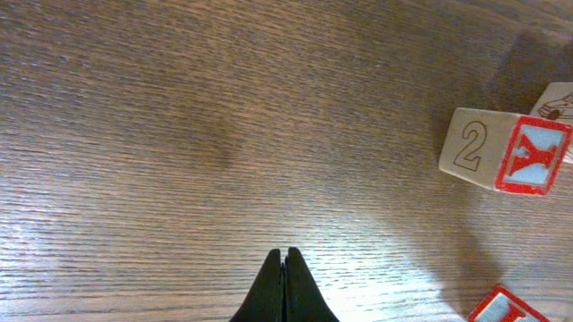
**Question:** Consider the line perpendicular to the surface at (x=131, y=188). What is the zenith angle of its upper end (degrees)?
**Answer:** 0

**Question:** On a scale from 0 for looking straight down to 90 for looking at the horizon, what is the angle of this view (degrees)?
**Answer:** 18

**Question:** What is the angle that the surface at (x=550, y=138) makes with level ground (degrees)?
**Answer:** 2

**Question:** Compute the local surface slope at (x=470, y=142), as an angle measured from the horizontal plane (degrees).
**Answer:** 88

